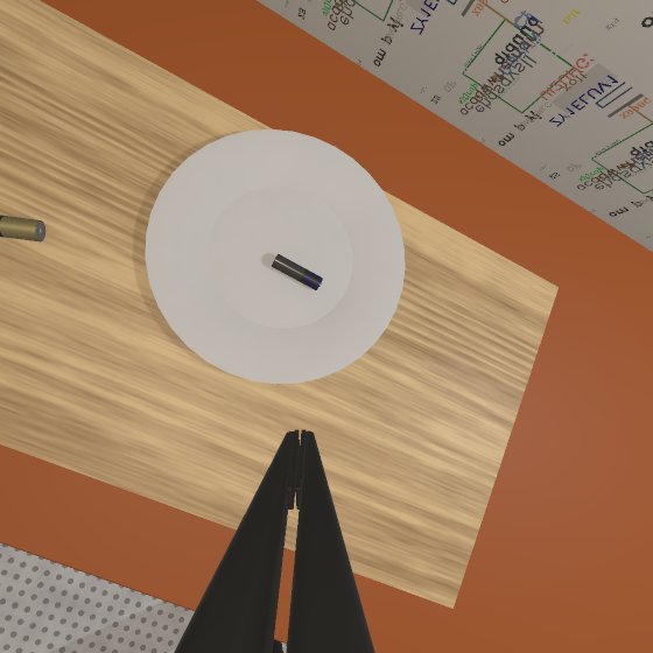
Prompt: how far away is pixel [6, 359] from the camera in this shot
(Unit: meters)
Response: ~0.339 m

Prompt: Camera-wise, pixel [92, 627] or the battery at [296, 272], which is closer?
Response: the battery at [296, 272]

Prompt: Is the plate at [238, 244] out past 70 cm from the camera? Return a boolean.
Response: false

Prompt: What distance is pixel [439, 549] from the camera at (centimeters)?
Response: ~41.0 cm

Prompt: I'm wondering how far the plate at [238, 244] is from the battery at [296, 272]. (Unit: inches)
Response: ~2.5 in

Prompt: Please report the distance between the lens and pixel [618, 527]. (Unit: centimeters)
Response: ~46.1 cm

